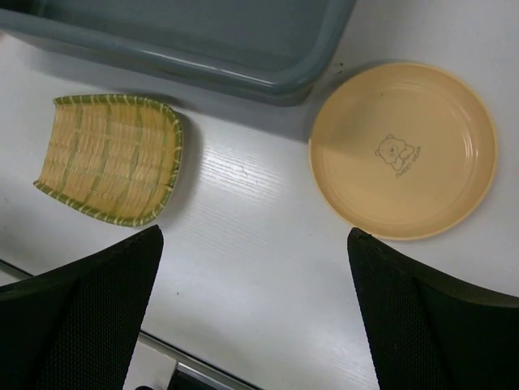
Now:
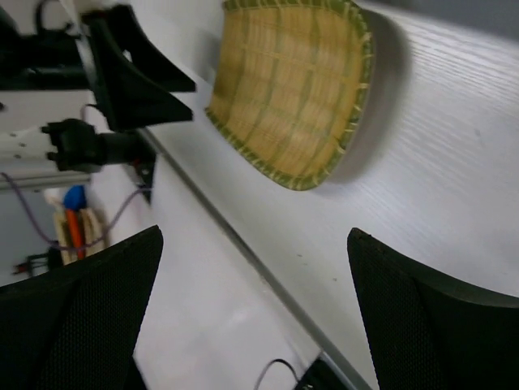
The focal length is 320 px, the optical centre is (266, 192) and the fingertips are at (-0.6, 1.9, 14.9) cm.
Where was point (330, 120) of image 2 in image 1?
[157, 175]
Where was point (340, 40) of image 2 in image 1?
[158, 125]
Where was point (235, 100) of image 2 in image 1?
[70, 171]
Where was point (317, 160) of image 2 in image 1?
[152, 202]
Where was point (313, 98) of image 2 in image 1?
[141, 163]
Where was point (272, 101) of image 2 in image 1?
[106, 169]
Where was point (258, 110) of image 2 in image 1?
[93, 177]
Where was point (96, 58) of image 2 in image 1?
out of view
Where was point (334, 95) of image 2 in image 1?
[158, 159]
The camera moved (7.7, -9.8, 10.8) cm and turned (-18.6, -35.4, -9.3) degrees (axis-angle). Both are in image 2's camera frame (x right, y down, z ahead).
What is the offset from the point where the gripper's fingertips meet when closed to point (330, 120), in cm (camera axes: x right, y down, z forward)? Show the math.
In image 1: (157, 175)
Lens distortion: small
Without the rotation = (157, 175) rotated by (18.6, 35.4, 9.3) degrees = (376, 61)
Parallax in y = 61 − 120 = -59 px
Pixels from centre = 61 − 192 = -131 px
Depth = (focal length × move down − pixels from centre × move ahead) / parallax = (320 × (-9.8) − (-131) × 10.8) / (-59) = (-3136 − (-1414.8)) / (-59) = -1721.2 / (-59) = 29.2 cm
Right of the camera = (x − centre x) × depth / focal length = (330 − 266) × 29.2 / 320 = 5.8 cm
Down from the camera = (y − centre y) × depth / focal length = (120 − 192) × 29.2 / 320 = -6.6 cm
From the fingertips = (right, down, depth) − fingertips = (5.8, -6.6, 29.2) − (-0.6, 1.9, 14.9) = (6.4, -8.5, 14.3) cm
Between the fingers? no
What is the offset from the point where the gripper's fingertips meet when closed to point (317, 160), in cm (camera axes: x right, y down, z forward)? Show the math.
In image 1: (152, 202)
Lens distortion: small
Without the rotation = (152, 202) rotated by (18.6, 35.4, 9.3) degrees = (366, 91)
Parallax in y = 91 − 160 = -69 px
Pixels from centre = 91 − 192 = -101 px
Depth = (focal length × move down − pixels from centre × move ahead) / parallax = (320 × (-9.8) − (-101) × 10.8) / (-69) = (-3136 − (-1090.8)) / (-69) = -2045.2 / (-69) = 29.6 cm
Right of the camera = (x − centre x) × depth / focal length = (317 − 266) × 29.6 / 320 = 4.7 cm
Down from the camera = (y − centre y) × depth / focal length = (160 − 192) × 29.6 / 320 = -3.0 cm
From the fingertips = (right, down, depth) − fingertips = (4.7, -3.0, 29.6) − (-0.6, 1.9, 14.9) = (5.3, -4.9, 14.7) cm
Between the fingers? no
